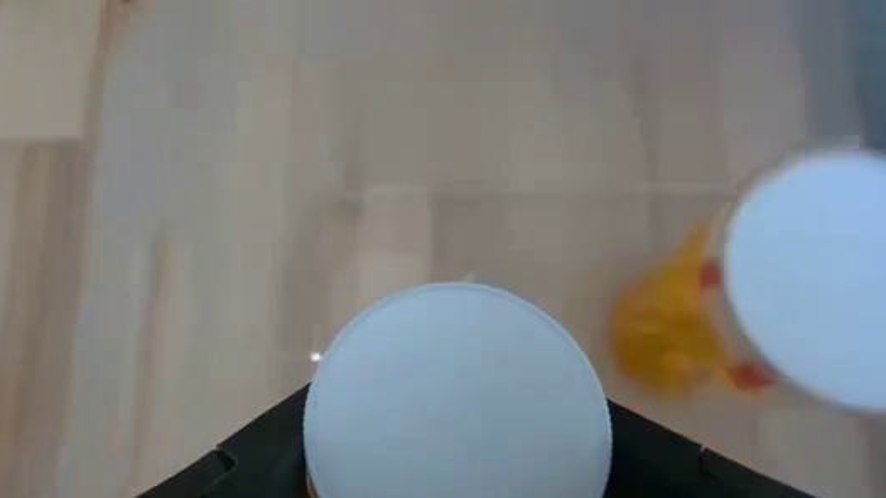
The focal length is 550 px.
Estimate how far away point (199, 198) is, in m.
0.18
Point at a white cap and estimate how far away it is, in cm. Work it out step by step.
Location: (832, 228)
Edge pixels: (831, 152), (831, 400)
Apparent size = 400 - 152 = 248 px
True size ≈ 4.2 cm
Depth = focal length × true size / apparent size = 550 × 4.2 / 248 = 9.3 cm
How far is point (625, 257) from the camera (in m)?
0.16
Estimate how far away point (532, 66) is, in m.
0.18
